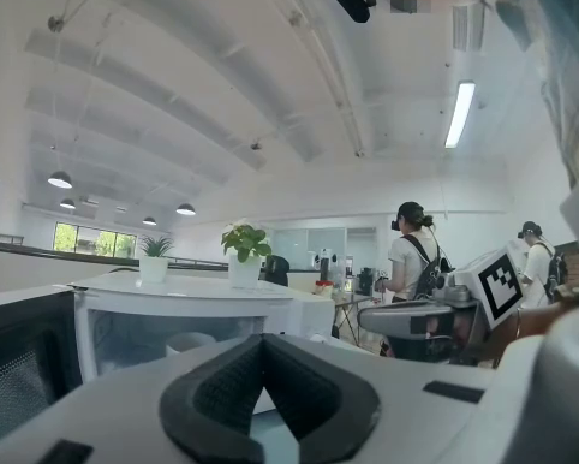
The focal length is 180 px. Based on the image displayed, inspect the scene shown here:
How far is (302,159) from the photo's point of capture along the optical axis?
3.86m

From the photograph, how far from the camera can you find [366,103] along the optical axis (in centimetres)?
238.5

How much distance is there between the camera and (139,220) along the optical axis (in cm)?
441.5

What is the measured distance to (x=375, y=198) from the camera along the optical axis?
11.415 feet

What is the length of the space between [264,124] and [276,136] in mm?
316

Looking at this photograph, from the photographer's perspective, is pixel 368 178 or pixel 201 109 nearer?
pixel 201 109

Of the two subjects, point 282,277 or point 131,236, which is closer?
point 282,277

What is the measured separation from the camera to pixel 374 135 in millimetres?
3050

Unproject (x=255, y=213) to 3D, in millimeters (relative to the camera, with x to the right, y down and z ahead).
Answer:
(-835, -467, 4391)

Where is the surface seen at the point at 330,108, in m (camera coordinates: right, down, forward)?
(0.724, -1.997, 2.670)

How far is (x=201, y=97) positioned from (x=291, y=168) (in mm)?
2467

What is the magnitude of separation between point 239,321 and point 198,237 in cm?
506.6

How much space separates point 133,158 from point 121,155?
1.003 feet

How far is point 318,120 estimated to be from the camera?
2.95 metres

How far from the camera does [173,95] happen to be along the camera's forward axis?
7.278 ft

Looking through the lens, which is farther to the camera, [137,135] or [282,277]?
[137,135]

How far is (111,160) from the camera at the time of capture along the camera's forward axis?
2924mm

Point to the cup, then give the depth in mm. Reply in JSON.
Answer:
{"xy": [189, 343], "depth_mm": 291}
